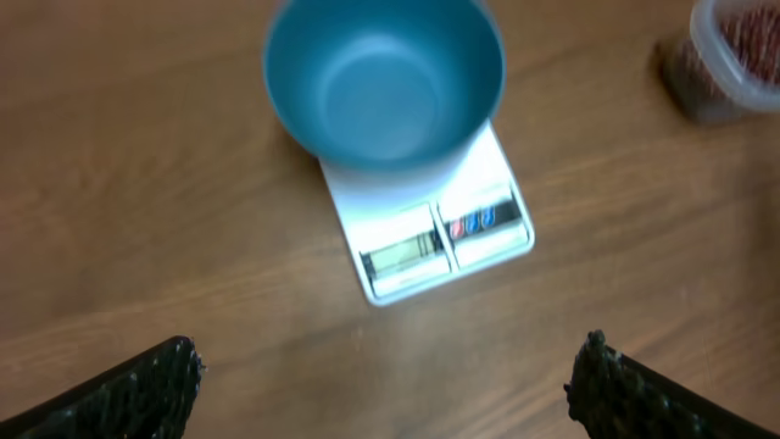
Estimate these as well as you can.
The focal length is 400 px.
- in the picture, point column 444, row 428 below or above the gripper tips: below
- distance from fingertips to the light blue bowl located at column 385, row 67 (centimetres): 29.4
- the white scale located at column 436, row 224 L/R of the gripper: right
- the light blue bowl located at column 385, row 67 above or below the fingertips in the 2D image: above
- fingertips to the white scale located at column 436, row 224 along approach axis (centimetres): 22.6
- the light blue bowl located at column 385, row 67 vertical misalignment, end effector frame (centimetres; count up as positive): 4.0
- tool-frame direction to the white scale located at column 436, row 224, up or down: down
